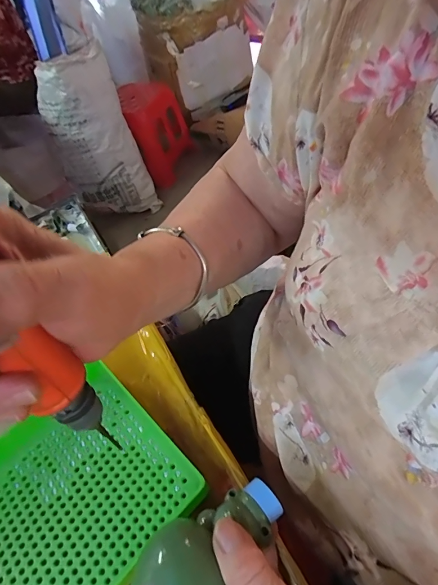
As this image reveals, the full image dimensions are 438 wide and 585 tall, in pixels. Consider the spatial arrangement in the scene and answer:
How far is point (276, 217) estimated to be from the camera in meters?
0.327

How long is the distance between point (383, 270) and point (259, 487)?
15.7 centimetres

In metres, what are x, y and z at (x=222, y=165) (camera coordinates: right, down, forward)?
(0.004, -0.123, 0.344)

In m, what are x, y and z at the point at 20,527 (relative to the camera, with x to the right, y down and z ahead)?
(-0.149, 0.176, 0.266)

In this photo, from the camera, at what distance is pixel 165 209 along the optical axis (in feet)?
5.473

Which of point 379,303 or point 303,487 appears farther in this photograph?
point 303,487

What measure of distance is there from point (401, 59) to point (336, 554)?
0.323 m

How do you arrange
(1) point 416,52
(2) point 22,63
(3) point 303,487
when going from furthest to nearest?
(2) point 22,63, (3) point 303,487, (1) point 416,52

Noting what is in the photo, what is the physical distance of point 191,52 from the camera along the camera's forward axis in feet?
5.125

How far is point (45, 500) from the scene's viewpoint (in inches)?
10.81

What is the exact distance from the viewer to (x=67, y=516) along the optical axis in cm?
26.6

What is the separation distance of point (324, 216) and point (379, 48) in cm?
8.4

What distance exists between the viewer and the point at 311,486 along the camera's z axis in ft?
0.943

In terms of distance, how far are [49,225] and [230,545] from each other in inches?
17.72

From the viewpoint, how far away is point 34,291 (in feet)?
0.390

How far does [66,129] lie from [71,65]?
0.216 meters

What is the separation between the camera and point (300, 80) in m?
0.217

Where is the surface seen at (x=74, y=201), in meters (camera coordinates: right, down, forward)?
(-0.204, -0.128, 0.502)

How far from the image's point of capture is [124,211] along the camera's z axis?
5.047ft

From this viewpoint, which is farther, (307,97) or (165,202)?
(165,202)

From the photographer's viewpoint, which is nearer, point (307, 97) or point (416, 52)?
point (416, 52)

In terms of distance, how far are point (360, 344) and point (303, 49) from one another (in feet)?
0.581

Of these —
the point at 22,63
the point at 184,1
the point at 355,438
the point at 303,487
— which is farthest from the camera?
the point at 184,1
